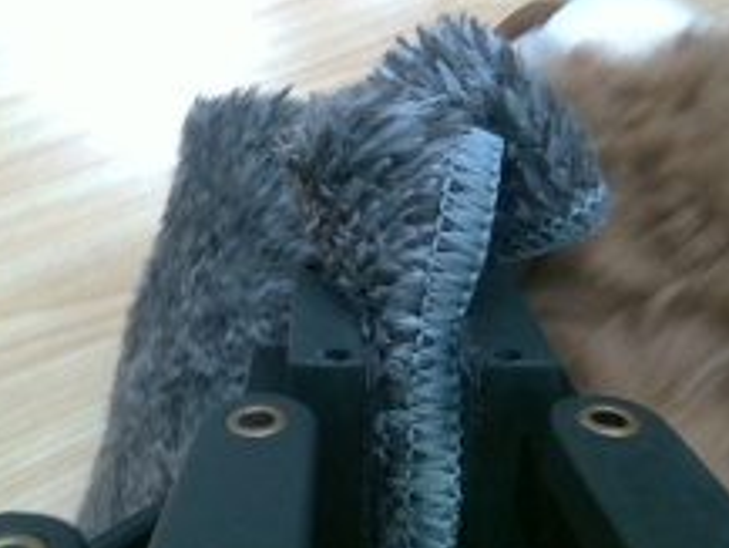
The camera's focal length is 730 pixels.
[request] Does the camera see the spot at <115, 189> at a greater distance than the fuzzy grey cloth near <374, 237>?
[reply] Yep.
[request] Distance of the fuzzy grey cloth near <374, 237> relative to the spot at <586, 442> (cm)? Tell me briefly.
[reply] Around 4.0 centimetres, point to point.
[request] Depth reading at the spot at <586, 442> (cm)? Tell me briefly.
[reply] Close to 7.2 centimetres.
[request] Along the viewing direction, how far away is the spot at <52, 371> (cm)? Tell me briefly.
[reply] 21.1 centimetres from the camera.
